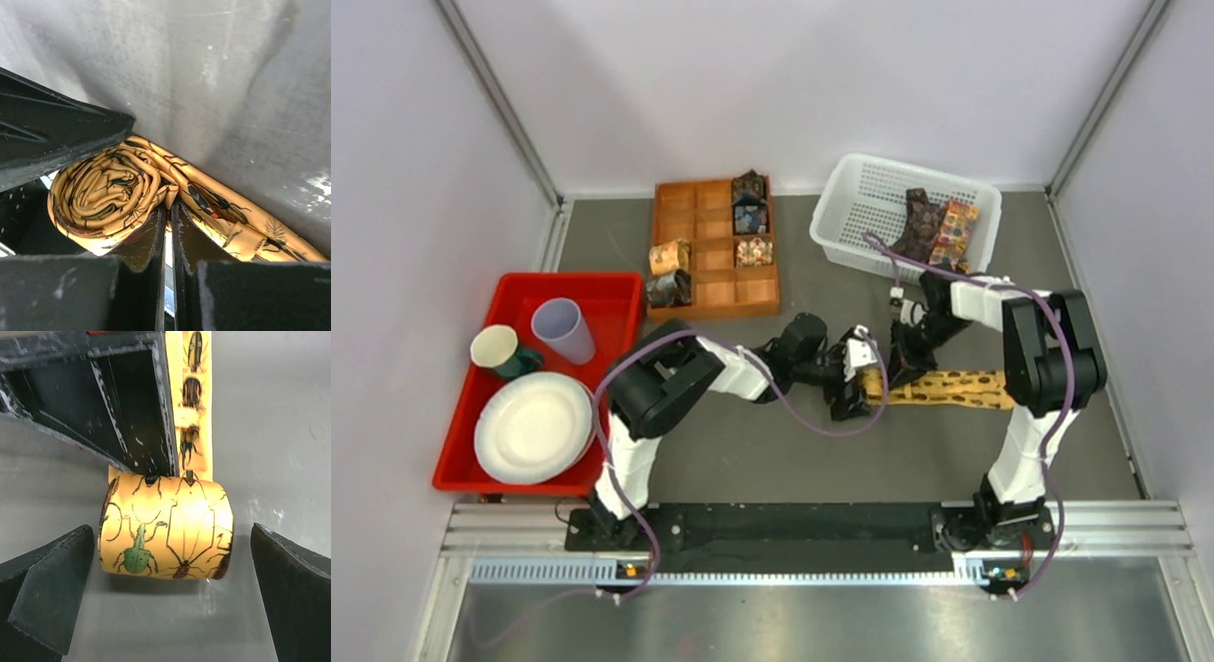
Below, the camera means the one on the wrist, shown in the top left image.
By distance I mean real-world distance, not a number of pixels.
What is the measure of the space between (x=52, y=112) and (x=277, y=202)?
101 millimetres

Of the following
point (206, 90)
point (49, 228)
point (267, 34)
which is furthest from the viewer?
point (49, 228)

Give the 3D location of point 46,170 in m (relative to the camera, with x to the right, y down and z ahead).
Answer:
(-0.049, 0.002, 0.113)

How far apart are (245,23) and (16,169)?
0.309 ft

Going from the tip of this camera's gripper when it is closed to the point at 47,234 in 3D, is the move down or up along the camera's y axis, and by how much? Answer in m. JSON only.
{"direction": "down", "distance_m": 0.027}

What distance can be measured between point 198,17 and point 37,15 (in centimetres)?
8.0

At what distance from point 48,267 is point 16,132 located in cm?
9.3

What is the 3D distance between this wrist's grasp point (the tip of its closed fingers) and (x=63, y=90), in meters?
0.085

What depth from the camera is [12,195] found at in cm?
17.6

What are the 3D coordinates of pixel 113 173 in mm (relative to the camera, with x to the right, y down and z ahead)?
(-25, 4, 136)

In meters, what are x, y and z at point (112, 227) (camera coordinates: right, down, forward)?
(-0.025, 0.029, 0.128)

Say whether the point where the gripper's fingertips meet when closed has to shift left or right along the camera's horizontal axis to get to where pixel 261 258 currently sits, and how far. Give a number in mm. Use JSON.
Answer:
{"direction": "right", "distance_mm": 37}

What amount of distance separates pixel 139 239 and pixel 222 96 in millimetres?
53

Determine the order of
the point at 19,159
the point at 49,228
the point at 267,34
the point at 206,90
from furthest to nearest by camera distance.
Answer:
the point at 49,228
the point at 19,159
the point at 206,90
the point at 267,34

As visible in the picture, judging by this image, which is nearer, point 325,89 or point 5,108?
point 325,89

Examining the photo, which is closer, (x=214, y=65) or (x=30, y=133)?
(x=214, y=65)

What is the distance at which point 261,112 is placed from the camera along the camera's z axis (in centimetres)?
7.6

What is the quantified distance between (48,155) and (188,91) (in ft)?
0.197

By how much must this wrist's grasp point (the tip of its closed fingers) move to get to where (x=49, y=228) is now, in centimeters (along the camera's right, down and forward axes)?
(-8.4, 2.3, 4.3)

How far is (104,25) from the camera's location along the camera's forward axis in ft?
0.300

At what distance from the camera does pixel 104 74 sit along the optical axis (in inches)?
4.43

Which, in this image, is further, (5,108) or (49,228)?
(49,228)

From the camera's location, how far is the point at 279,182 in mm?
92

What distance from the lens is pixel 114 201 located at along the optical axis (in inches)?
5.20

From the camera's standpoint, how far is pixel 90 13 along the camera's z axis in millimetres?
92

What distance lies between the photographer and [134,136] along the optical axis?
13.3 centimetres

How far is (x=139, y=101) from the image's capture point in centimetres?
11.1
